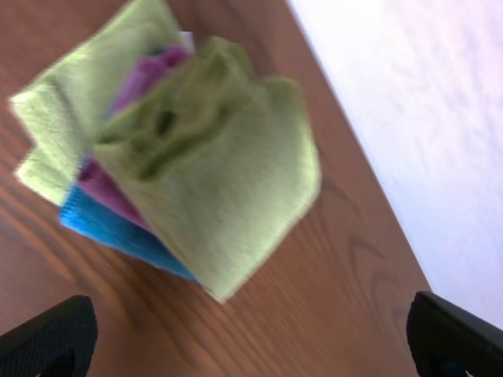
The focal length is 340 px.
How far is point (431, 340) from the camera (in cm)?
7.8
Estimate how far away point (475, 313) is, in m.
0.68
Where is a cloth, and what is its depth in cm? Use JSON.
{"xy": [206, 152], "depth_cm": 20.4}
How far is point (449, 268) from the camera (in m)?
0.62
